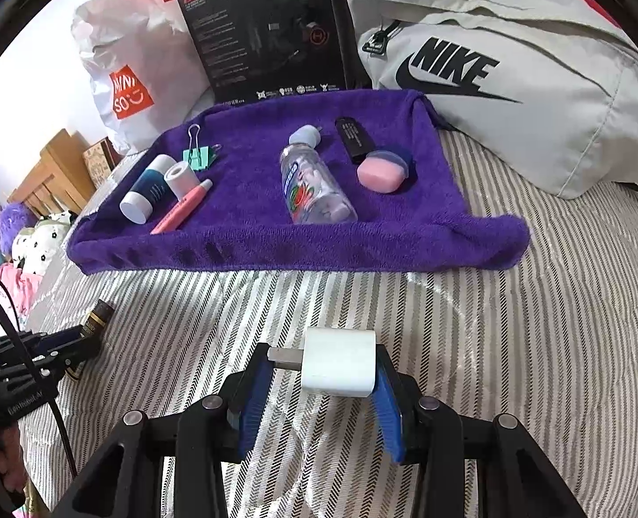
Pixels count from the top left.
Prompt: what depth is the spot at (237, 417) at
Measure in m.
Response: about 0.066m

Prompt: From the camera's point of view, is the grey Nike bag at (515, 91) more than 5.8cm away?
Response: yes

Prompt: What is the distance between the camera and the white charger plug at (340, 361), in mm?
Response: about 94mm

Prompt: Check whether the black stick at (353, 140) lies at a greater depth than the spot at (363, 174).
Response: yes

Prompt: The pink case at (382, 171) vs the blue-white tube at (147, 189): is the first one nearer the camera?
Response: yes

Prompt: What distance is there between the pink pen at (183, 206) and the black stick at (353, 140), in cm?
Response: about 16.2cm

